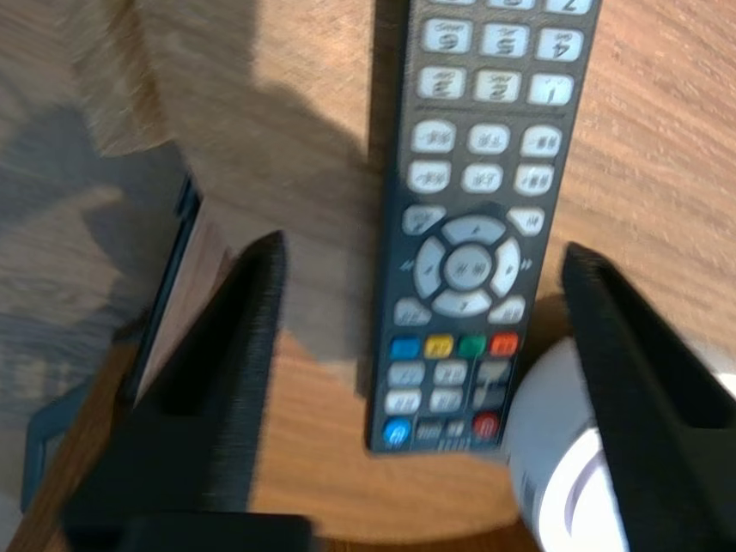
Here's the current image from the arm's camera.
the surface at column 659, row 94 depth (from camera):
16 centimeters.
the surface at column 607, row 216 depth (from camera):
18 centimeters.
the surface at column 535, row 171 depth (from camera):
15 centimeters.
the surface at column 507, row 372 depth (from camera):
18 centimeters.
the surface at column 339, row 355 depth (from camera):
19 centimeters.
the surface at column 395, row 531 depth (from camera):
36 centimeters.
